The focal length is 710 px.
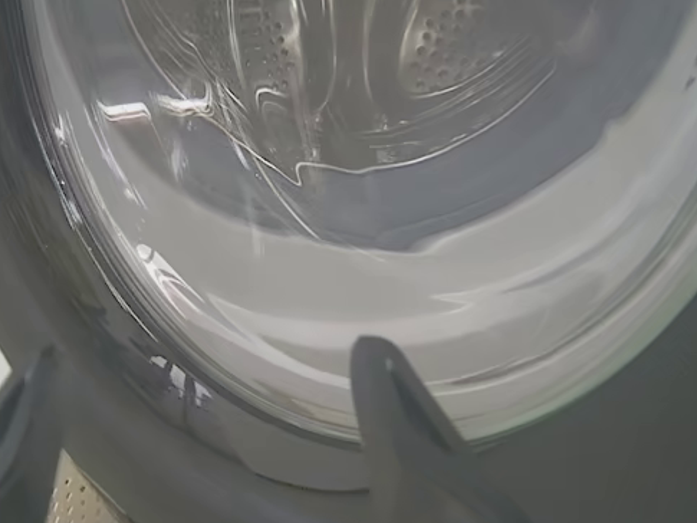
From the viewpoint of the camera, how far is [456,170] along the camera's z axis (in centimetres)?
41.3

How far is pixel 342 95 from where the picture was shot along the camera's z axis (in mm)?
404

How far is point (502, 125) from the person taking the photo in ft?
1.33

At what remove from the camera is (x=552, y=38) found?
1.251ft

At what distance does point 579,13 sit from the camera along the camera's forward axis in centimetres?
37.1

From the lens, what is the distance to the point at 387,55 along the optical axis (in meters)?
0.40

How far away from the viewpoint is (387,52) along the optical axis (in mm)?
394

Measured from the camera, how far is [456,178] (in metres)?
0.41

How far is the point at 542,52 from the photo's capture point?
1.269 ft
